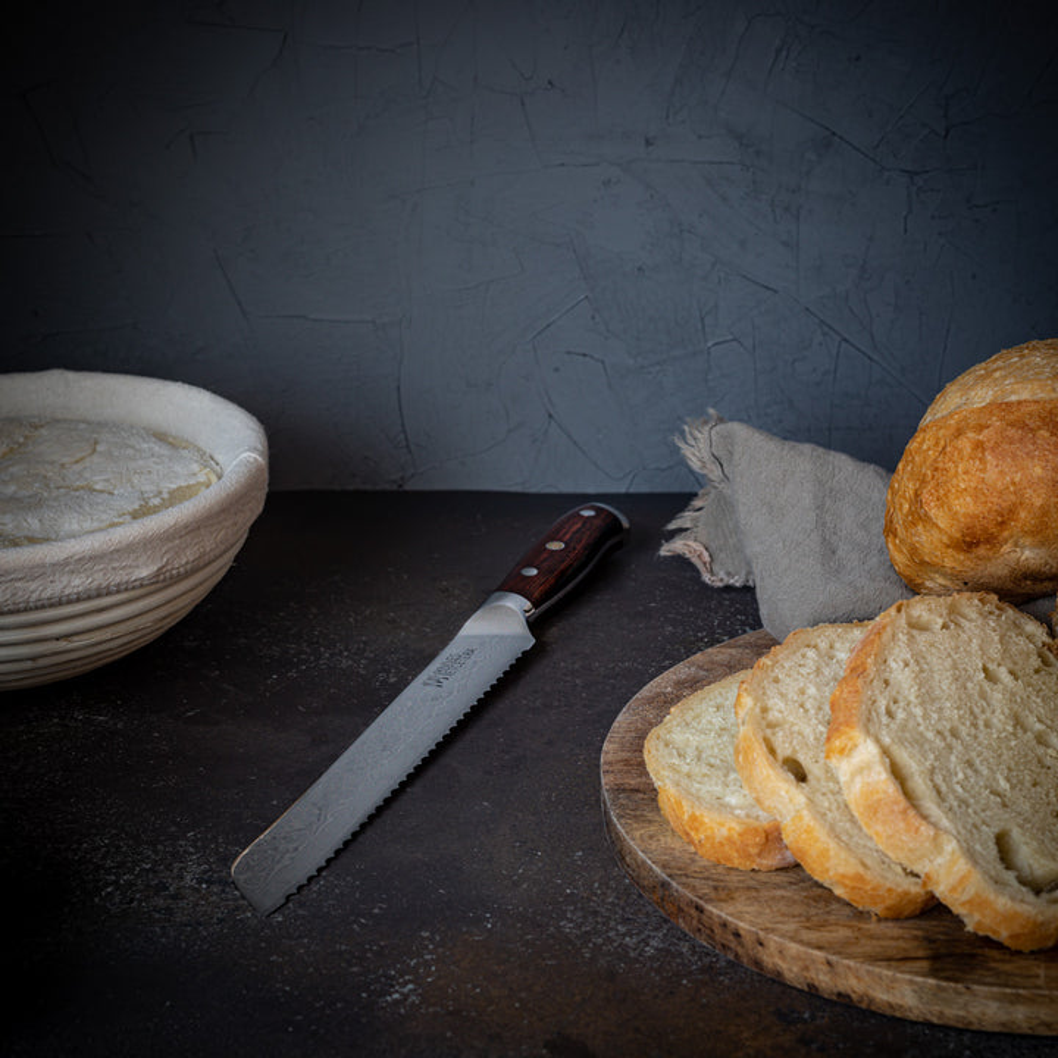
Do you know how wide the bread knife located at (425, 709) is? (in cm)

3.2 cm.

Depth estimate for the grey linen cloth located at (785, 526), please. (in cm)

100.4 cm.

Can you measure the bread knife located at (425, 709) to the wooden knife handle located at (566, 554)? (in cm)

17.2 cm.

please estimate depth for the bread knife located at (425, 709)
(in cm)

89.0 cm.

